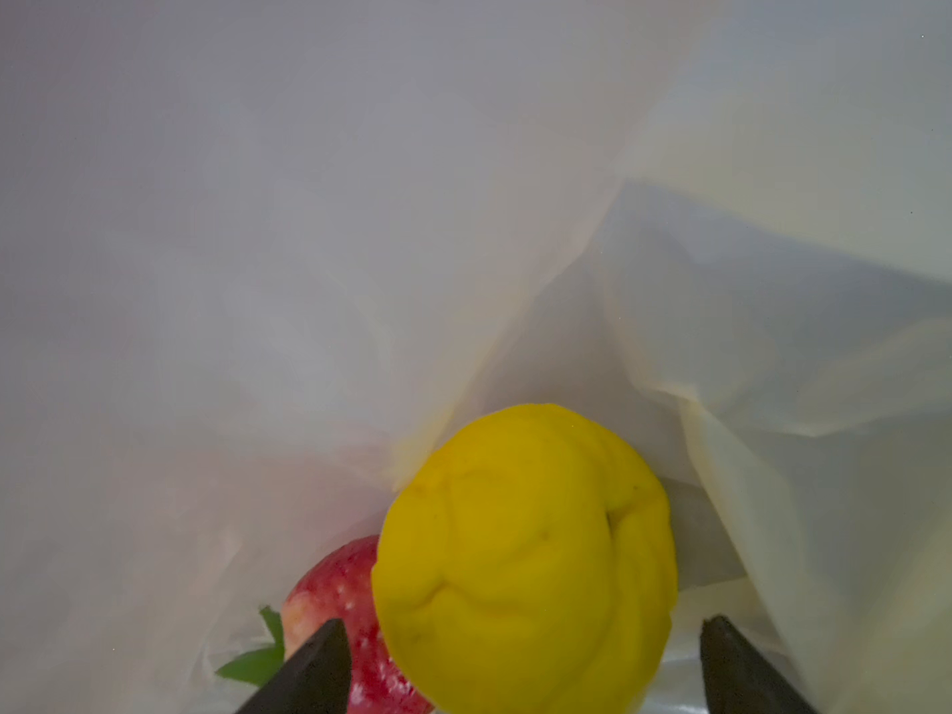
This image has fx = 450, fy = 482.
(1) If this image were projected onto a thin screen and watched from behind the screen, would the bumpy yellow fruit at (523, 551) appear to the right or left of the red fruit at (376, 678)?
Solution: left
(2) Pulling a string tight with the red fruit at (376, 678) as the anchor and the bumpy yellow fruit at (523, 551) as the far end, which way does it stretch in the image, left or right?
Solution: right
